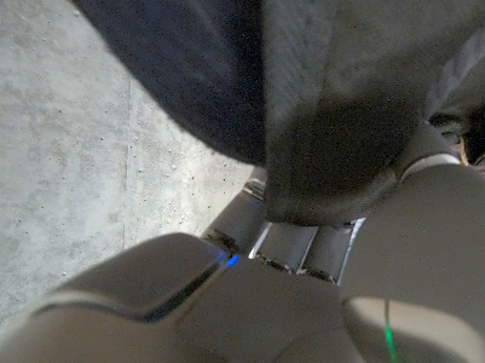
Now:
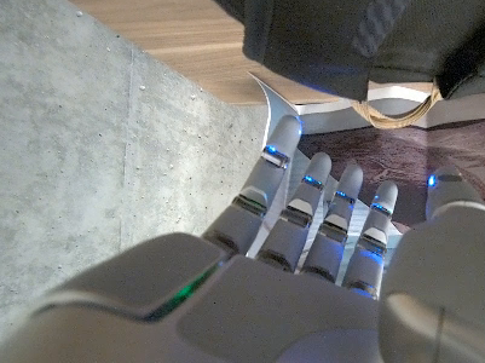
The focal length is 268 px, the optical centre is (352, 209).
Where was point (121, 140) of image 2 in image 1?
[123, 143]
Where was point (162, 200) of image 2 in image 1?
[165, 201]
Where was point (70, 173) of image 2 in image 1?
[72, 179]
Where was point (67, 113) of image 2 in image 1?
[67, 118]
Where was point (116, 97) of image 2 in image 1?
[117, 99]
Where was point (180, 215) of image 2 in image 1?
[183, 216]
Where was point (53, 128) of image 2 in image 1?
[53, 134]
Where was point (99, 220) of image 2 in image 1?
[103, 225]
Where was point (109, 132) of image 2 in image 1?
[110, 135]
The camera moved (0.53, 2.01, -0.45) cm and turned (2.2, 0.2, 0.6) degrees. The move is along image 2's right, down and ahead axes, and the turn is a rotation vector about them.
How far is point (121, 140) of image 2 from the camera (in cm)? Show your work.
In image 1: (123, 143)
Lens distortion: small, but non-square pixels can throw off triangulation
Depth ~ 33.1 cm
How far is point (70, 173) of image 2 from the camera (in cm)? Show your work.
In image 1: (72, 179)
Lens distortion: small
Without the rotation = (72, 179) rotated by (-2.2, -0.2, -0.6) degrees = (71, 192)
Shift in y = 192 - 173 = 19 px
Pixels from centre = 192 - 209 = -17 px
Depth = (focal length * move down - pixels from centre * move ahead) / shift = (268 * 2.01 - (-17) * (-0.45)) / 19 = (538.68 - 7.65) / 19 = 531.03 / 19 = 27.9 cm
